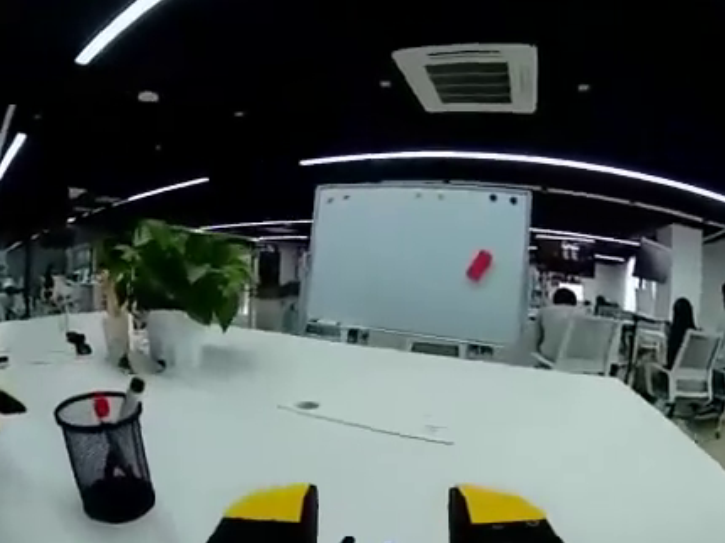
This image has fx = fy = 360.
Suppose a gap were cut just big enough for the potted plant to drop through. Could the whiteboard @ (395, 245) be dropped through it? no
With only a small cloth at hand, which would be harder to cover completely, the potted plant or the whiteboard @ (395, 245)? the whiteboard
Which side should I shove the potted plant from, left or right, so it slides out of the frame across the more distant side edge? left
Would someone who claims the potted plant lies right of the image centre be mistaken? yes
